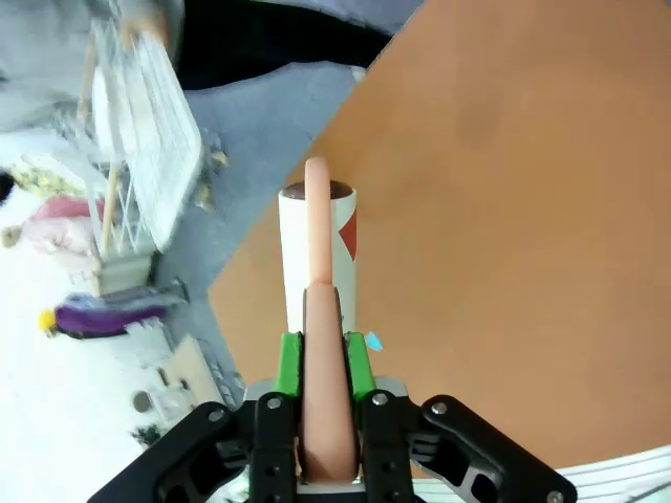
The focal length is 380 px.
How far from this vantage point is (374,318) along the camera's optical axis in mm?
591

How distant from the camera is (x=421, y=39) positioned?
0.405 metres

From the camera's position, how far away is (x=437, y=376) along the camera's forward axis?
1.695 ft

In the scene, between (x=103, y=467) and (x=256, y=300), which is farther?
(x=103, y=467)

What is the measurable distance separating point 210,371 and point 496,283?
5.424ft

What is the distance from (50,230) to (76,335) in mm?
1919

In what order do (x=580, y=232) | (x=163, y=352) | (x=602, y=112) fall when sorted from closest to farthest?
(x=602, y=112) → (x=580, y=232) → (x=163, y=352)

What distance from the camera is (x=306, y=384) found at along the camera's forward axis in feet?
0.406

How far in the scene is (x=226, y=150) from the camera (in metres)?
2.562

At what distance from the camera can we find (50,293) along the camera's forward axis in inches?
175.93

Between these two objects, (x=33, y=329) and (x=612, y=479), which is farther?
(x=33, y=329)

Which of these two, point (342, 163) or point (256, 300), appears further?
point (256, 300)

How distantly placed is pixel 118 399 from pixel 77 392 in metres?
0.635

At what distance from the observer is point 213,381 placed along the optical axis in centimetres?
175.3

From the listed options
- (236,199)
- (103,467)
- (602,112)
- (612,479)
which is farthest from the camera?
(103,467)

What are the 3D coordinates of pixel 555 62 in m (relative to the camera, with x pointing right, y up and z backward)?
(0.218, 0.196, -0.299)

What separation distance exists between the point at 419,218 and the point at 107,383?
5.476 meters

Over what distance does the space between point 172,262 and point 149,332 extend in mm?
1650

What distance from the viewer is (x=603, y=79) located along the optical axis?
0.267m

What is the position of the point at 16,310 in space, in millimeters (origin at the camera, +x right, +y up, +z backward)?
(-4654, -744, -4086)

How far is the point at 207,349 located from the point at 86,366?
2.257 metres

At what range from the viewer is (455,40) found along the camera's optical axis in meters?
0.374

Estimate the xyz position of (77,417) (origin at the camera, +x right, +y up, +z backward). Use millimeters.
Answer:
(-3516, -2144, -3993)
